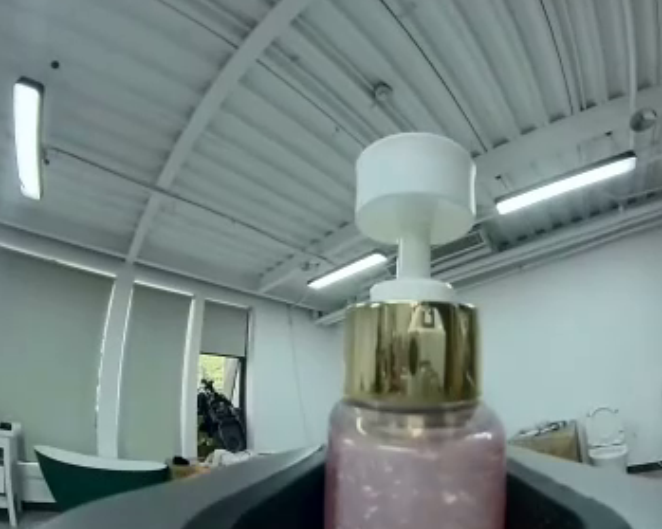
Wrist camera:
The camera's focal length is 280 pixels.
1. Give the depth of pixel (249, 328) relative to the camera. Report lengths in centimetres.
About 402.8 centimetres
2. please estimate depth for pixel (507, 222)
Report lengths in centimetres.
About 277.2 centimetres
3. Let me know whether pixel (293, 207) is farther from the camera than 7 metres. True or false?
False
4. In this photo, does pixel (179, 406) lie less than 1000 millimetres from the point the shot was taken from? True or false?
False
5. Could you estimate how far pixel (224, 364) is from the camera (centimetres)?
About 380.9 centimetres
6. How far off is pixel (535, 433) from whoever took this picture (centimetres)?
About 180.8 centimetres
